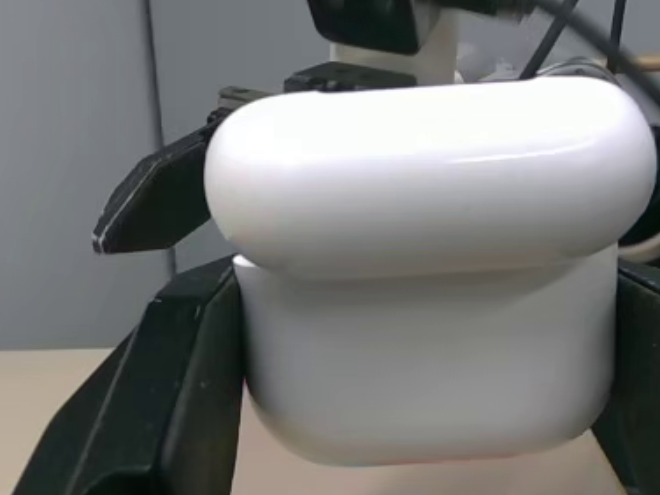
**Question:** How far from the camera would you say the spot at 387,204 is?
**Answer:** The spot at 387,204 sits about 7.5 cm away.

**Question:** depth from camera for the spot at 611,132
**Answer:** Close to 7.4 cm.

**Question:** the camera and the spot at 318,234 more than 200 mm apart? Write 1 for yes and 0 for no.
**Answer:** 0

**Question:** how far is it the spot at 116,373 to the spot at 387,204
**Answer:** 3.3 cm or so.

